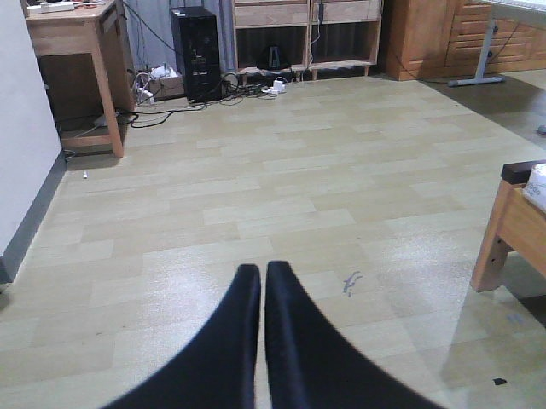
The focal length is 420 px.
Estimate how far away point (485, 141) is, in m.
2.354
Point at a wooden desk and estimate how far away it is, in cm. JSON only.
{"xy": [81, 42], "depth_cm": 198.9}
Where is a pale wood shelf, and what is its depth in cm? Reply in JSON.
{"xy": [307, 30], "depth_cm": 326.4}
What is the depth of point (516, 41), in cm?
337.9
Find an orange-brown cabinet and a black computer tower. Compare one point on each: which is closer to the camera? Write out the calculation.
Orange-brown cabinet: at (426, 37), depth ≈ 324.4 cm
Black computer tower: at (194, 42), depth ≈ 286.3 cm
Compare the depths: 286.3 < 324.4
Closer to the camera: black computer tower
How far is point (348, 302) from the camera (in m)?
1.323
